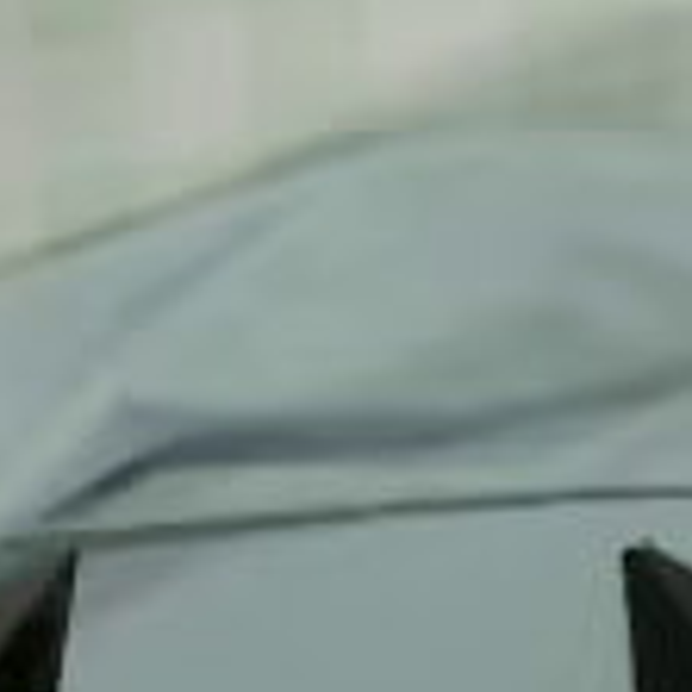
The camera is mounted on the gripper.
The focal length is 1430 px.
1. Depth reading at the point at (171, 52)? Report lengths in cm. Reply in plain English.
The camera is 39.2 centimetres from the point at (171, 52).
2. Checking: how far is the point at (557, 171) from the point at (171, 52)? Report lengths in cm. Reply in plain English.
About 12.2 centimetres apart.
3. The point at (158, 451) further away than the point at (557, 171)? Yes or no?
yes
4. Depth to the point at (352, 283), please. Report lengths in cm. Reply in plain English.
It's about 36.3 centimetres away.
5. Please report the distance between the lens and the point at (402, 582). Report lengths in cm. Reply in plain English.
Maybe 36.2 centimetres.
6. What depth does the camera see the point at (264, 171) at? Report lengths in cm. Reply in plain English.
It's about 37.7 centimetres away.
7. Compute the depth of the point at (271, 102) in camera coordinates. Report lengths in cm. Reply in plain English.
About 37.4 centimetres.
